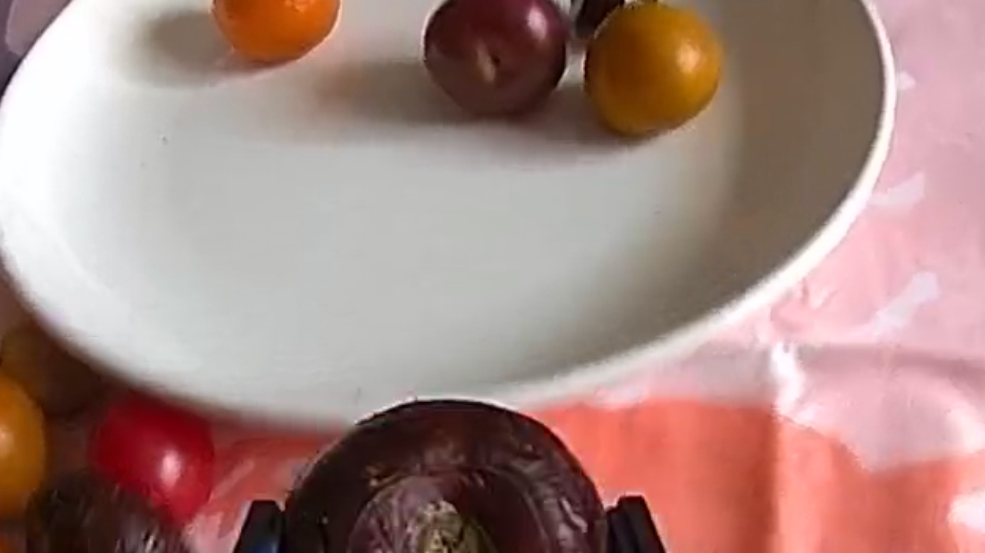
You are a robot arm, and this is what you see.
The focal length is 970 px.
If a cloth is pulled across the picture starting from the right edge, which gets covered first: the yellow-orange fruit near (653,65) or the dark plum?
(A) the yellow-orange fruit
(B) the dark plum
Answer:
A
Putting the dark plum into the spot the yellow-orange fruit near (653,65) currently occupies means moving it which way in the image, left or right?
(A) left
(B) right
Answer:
B
